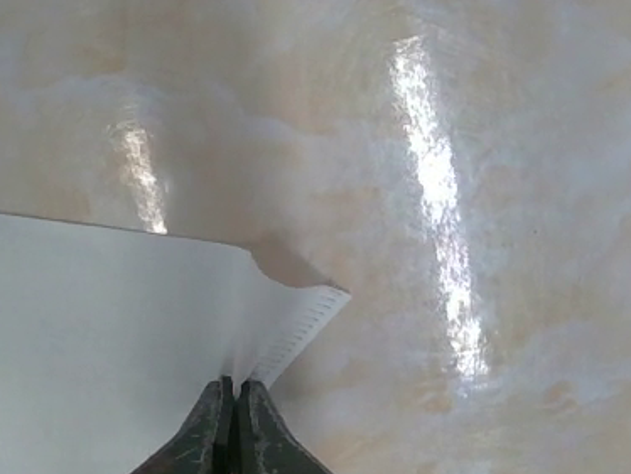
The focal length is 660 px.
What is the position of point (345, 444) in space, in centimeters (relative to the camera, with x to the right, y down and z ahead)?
(0.7, 4.9, 15.3)

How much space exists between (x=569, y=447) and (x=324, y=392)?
2.38 inches

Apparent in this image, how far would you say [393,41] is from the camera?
130mm

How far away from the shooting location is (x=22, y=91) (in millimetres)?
127

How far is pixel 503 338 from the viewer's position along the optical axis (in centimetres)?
14.8

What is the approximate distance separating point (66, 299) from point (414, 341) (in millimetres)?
77

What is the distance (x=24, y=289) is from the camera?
0.452 feet

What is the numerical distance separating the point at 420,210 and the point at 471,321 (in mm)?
28

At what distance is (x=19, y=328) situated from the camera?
140 millimetres

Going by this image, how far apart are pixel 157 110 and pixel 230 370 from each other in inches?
2.28

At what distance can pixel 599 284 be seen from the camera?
14.6 cm

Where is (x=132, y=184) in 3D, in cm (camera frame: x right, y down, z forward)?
(-3.7, -1.1, 13.3)

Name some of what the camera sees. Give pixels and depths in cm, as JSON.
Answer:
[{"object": "white paper coffee filter", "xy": [86, 351], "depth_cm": 14.3}]

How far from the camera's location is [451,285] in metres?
0.144

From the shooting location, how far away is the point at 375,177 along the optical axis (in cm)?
13.7
